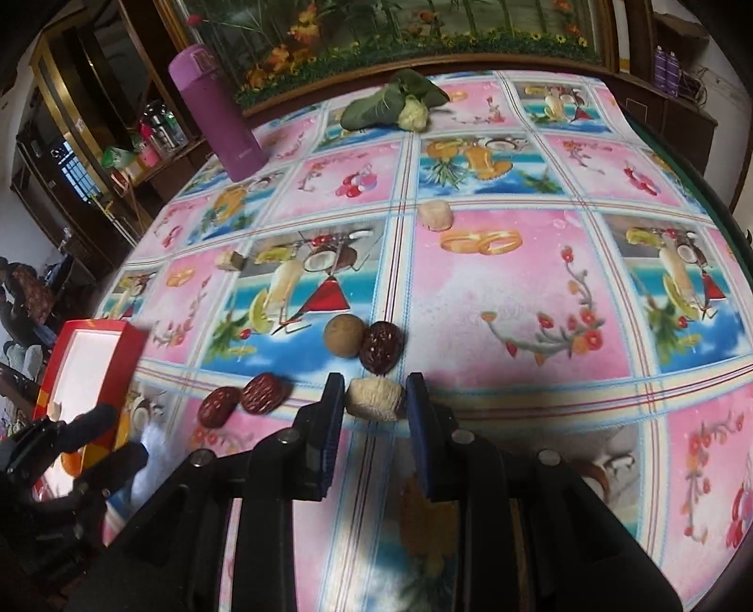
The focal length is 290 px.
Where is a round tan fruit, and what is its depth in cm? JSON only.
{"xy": [343, 335], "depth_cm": 14.2}
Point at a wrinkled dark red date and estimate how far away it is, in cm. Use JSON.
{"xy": [381, 346], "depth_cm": 13.6}
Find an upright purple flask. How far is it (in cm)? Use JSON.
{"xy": [213, 111], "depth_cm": 27.4}
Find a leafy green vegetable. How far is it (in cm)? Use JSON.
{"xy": [391, 106], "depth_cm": 28.3}
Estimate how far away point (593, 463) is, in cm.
8.8
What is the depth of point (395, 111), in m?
0.285
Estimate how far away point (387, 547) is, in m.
0.094
